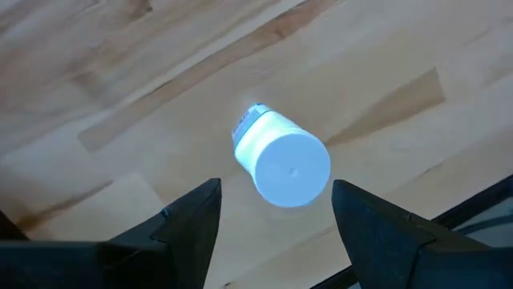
How far apart are the jaw tips and the large white cylindrical medicine bottle near (280,156) in inches?
Answer: 0.8 inches
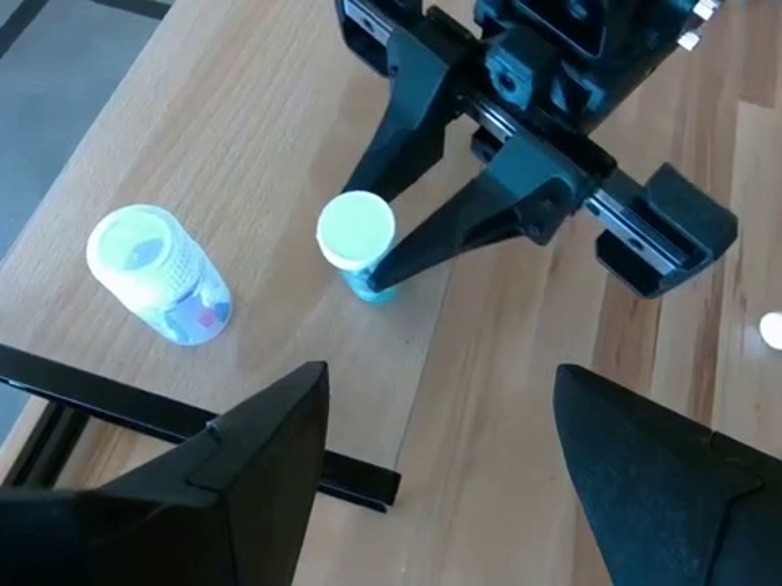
How far apart are the jaw tips and the pale green medicine bottle near (357,241)?
1) 7.1 inches
2) 4.9 inches
3) 3.4 inches
4) 10.3 inches
Answer: 3)
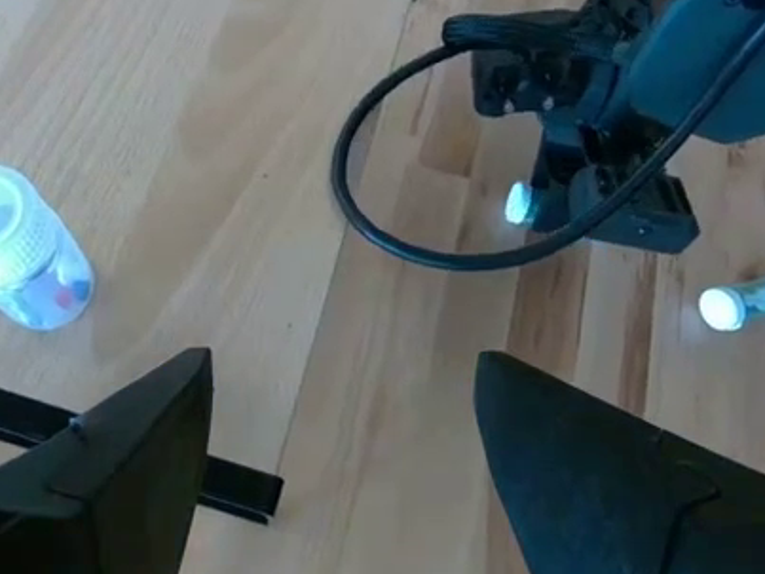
How far apart are the jaw tips and the white-capped bottle near (2,248)?
1) 1.1 inches
2) 8.3 inches
3) 4.2 inches
4) 2.2 inches
Answer: 3)
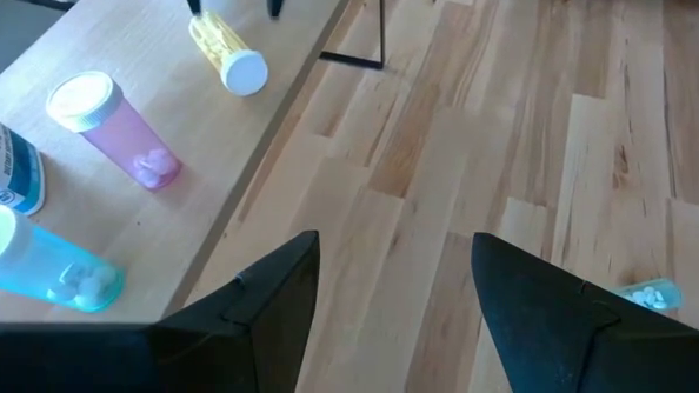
How far apart are the jaw tips and the blue pill bottle near (45,262)?
1) 3.6 inches
2) 7.3 inches
3) 5.1 inches
Answer: 3)
